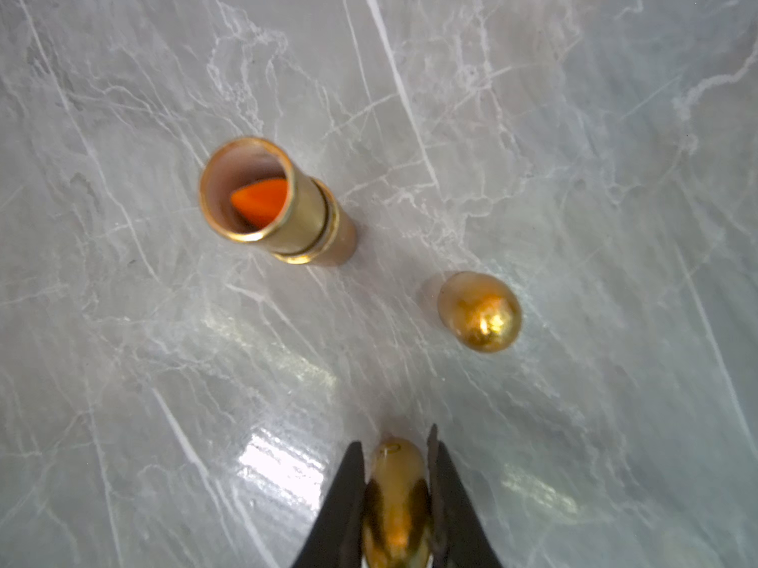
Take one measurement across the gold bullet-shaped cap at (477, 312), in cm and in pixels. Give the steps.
Actual size ≈ 1.7 cm
Opposite edges: (455, 335), (505, 285)
Size in the image = √((505 - 455)² + (335 - 285)²) = 71 px
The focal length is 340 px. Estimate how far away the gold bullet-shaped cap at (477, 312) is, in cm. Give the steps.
Distance from the camera = focal length × actual size / size in the image = 340 × 1.7 / 71 = 8.1 cm
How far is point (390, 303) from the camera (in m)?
0.11
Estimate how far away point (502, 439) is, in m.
0.11
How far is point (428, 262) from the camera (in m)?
0.11
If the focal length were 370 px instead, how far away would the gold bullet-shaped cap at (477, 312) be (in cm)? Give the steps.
Distance from the camera = focal length × actual size / size in the image = 370 × 1.7 / 71 = 8.9 cm
